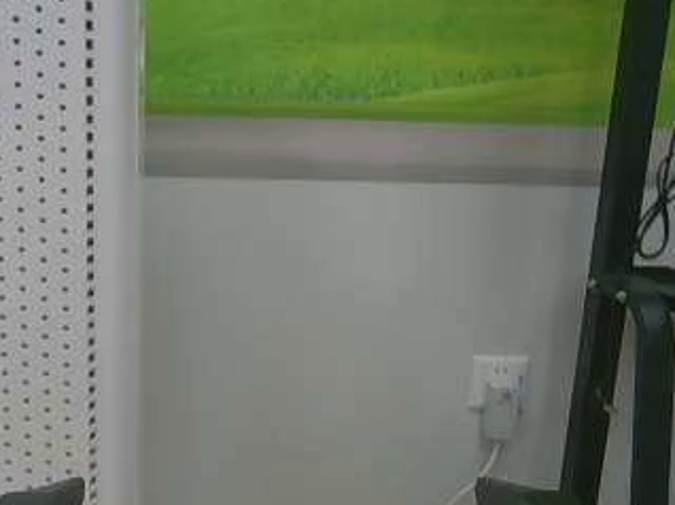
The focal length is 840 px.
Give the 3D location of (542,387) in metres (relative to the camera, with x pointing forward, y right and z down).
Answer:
(1.310, 0.309, 0.206)

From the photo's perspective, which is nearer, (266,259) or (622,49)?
(622,49)

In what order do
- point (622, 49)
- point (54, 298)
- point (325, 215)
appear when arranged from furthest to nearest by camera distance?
point (325, 215), point (622, 49), point (54, 298)

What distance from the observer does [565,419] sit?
1.324 m

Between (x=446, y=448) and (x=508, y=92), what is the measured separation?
53.9cm

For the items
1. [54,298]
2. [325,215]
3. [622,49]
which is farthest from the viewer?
[325,215]

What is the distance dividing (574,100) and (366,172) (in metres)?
0.307

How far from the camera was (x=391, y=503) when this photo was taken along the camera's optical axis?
131.4cm

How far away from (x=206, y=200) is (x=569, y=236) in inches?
20.88

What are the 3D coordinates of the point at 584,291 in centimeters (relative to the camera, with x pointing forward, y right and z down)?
(128.9, 36.3, 5.9)

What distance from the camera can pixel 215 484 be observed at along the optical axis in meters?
1.269

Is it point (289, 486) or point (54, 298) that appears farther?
point (289, 486)

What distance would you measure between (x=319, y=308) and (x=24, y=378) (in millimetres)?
620

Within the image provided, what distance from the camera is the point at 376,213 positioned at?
4.003 ft

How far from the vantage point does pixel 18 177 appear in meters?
0.628

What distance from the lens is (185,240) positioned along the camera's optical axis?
118.8cm

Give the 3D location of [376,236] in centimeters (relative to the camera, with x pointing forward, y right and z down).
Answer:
(122.7, 5.4, -2.2)

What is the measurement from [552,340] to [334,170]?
1.387ft

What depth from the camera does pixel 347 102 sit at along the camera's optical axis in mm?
1183

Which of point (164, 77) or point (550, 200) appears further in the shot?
point (550, 200)

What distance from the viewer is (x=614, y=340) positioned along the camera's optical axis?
1.152 m

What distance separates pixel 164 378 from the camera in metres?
1.224

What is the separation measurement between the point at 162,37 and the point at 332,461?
67.5cm
